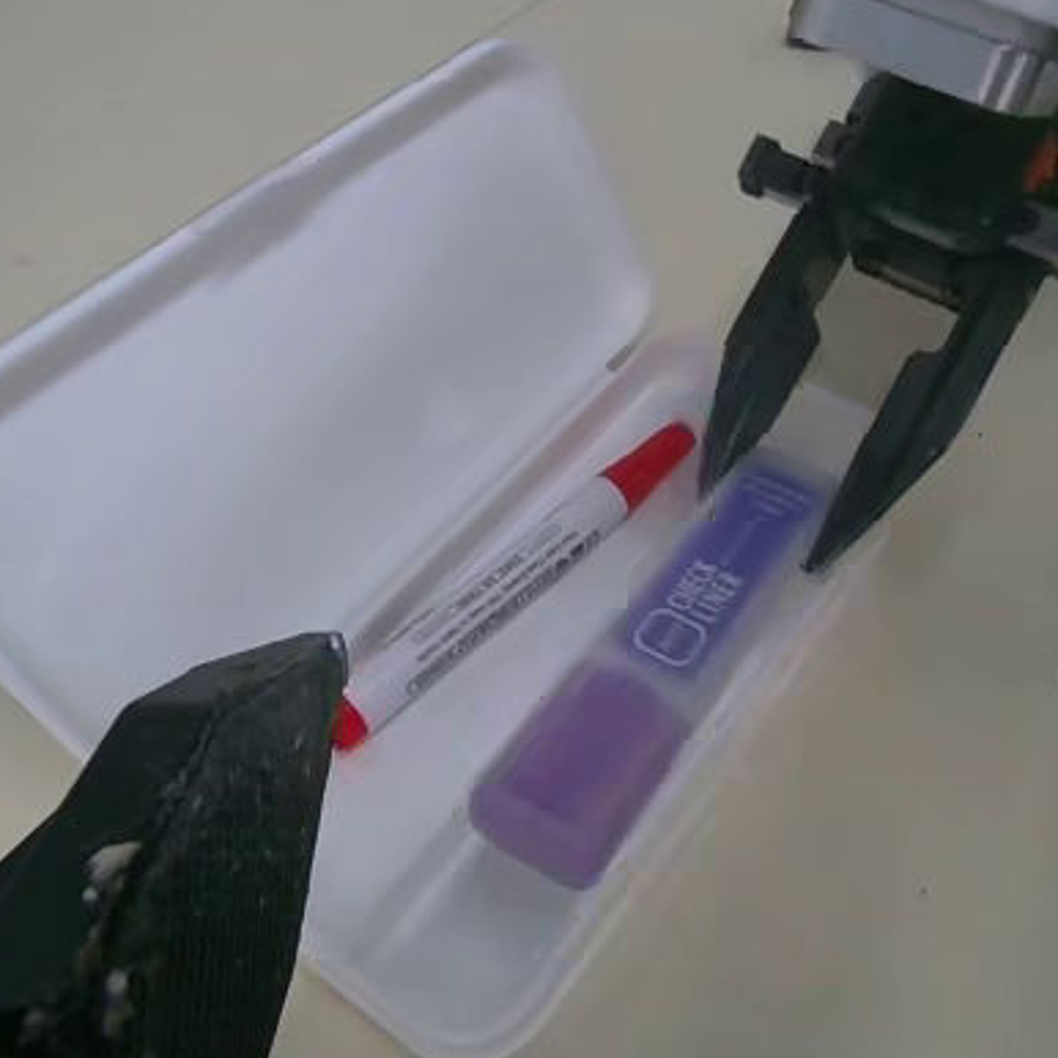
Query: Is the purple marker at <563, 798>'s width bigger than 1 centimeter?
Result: yes
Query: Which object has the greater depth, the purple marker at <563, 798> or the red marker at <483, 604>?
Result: the red marker
